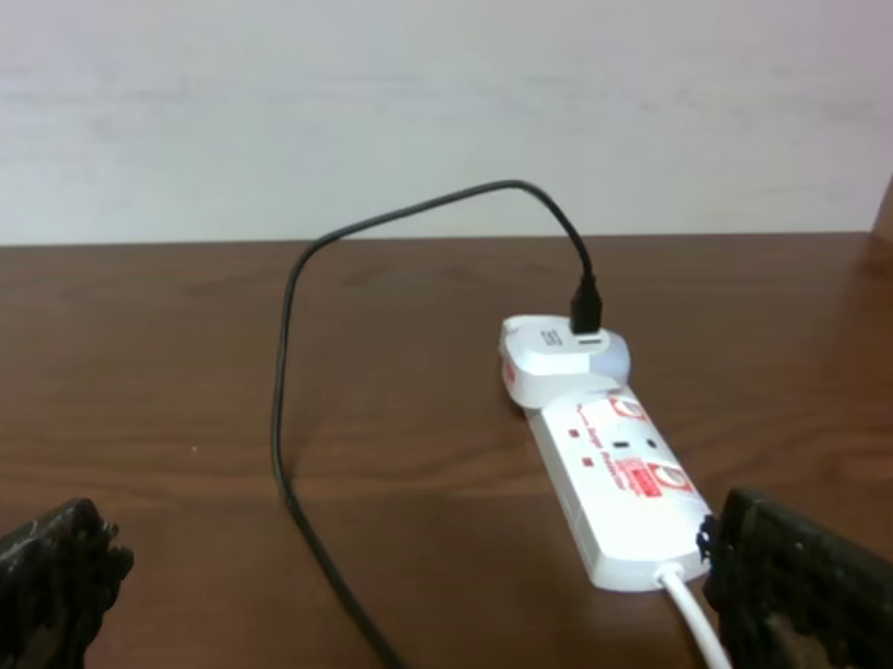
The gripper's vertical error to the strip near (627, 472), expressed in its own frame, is 0.116m down.
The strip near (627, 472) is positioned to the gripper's right.
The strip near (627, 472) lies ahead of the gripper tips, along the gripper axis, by 0.171m.
